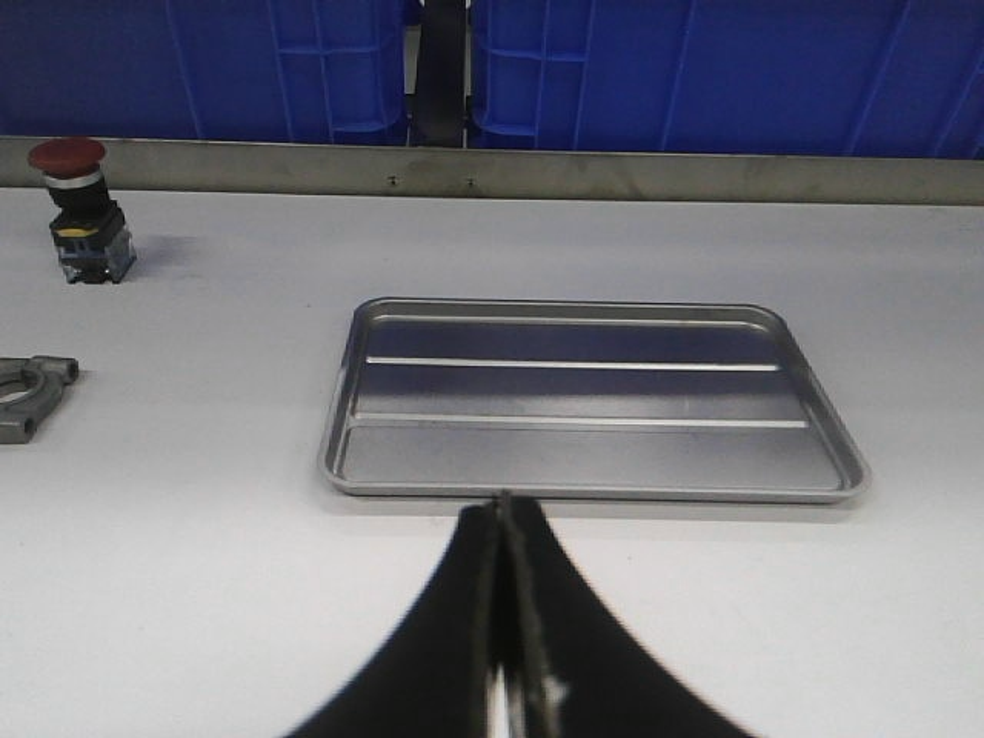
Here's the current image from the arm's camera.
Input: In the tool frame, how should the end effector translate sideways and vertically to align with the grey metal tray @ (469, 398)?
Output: Left by 0.01 m, then down by 0.08 m
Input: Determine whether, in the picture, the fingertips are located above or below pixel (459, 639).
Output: Above
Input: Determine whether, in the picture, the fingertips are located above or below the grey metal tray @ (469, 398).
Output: Below
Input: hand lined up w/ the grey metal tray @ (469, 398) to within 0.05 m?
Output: No
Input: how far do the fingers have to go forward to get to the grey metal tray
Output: About 0.24 m
